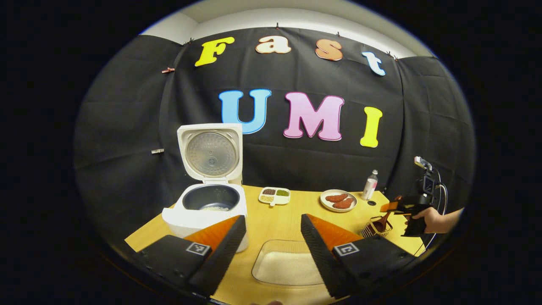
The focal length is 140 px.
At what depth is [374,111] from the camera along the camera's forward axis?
25.06 inches

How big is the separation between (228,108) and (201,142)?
439 mm

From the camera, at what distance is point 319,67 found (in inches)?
24.65

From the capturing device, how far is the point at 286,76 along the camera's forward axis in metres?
0.675

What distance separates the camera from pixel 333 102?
2.207ft

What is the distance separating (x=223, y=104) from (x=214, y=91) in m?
0.134

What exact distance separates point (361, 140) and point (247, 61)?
923 mm

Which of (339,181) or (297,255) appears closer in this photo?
(297,255)

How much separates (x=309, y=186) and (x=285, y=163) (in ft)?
0.726

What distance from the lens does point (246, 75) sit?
69.4cm

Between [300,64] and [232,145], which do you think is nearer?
[232,145]

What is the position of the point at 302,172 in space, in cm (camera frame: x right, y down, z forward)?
(18.4, 11.3, 79.3)

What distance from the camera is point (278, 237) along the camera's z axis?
1.316 feet

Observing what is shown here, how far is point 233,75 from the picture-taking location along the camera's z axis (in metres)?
0.697

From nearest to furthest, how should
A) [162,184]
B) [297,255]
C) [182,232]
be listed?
1. [182,232]
2. [297,255]
3. [162,184]

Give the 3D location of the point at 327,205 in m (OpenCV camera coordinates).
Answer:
(0.261, 0.262, 0.554)

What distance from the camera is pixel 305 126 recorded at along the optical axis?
73.5 cm

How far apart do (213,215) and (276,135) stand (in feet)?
1.975

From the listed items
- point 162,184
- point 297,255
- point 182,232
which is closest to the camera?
point 182,232

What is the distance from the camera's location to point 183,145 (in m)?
0.418

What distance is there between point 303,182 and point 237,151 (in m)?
0.499

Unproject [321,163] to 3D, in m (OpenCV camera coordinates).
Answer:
(0.294, 0.048, 0.764)

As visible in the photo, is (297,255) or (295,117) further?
(295,117)
